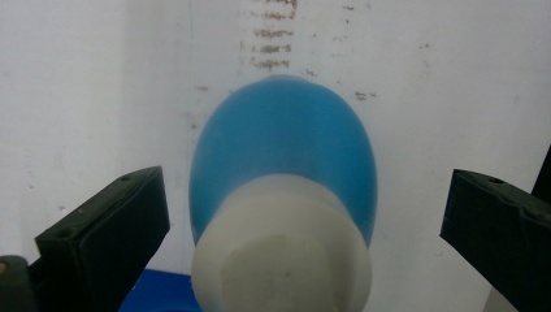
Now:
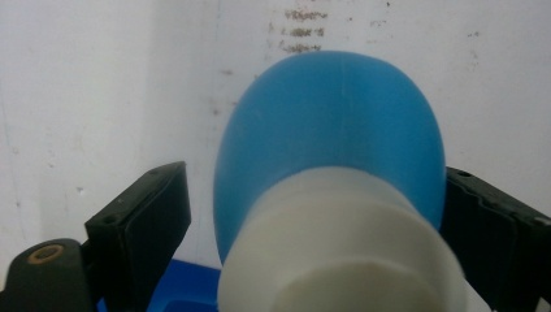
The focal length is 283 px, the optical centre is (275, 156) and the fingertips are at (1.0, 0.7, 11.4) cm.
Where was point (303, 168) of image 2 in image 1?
[258, 176]
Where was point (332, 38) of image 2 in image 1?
[299, 53]
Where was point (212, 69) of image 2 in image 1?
[188, 86]
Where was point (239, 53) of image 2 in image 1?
[213, 70]
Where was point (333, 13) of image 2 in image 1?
[298, 31]
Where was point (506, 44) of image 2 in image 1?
[452, 54]
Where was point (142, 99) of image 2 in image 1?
[120, 117]
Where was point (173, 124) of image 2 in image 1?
[152, 139]
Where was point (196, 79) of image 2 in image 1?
[173, 96]
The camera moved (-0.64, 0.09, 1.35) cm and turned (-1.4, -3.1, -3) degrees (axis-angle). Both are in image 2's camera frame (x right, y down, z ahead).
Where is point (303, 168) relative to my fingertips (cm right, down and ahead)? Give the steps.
Match in image 1: (258, 176)
Lens distortion: small
Corrected for the turn = (258, 176) rotated by (1.4, 3.1, 3) degrees = (273, 169)
Disparity in x = 273 − 303 = -30 px
Pixels from centre = 273 − 275 = -2 px
Depth = (focal length × move right − pixels from centre × move ahead) / disparity = (283 × (-0.64) − (-2) × 1.35) / (-30) = (-181.12 − (-2.7)) / (-30) = -178.42 / (-30) = 5.9 cm
Right of the camera = (x − centre x) × depth / focal length = (303 − 275) × 5.9 / 283 = 0.6 cm
Down from the camera = (y − centre y) × depth / focal length = (168 − 156) × 5.9 / 283 = 0.3 cm
From the fingertips = (right, down, depth) − fingertips = (0.6, 0.3, 5.9) − (1.0, 0.7, 11.4) = (-0.4, -0.4, -5.5) cm
Between the fingers? no
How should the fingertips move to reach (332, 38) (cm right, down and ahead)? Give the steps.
Match in image 1: (299, 53)
Lens distortion: small
Corrected for the turn = (299, 53) rotated by (1.4, 3.1, 3) degrees = (320, 46)
Disparity in x = 320 − 332 = -12 px
Pixels from centre = 320 − 275 = 45 px
Depth = (focal length × move right − pixels from centre × move ahead) / disparity = (283 × (-0.64) − 45 × 1.35) / (-12) = (-181.12 − 60.75) / (-12) = -241.87 / (-12) = 20.2 cm
Right of the camera = (x − centre x) × depth / focal length = (332 − 275) × 20.2 / 283 = 4.1 cm
Down from the camera = (y − centre y) × depth / focal length = (38 − 156) × 20.2 / 283 = -8.4 cm
From the fingertips = (right, down, depth) − fingertips = (4.1, -8.4, 20.2) − (1.0, 0.7, 11.4) = (3.1, -9.1, 8.8) cm
Between the fingers? no
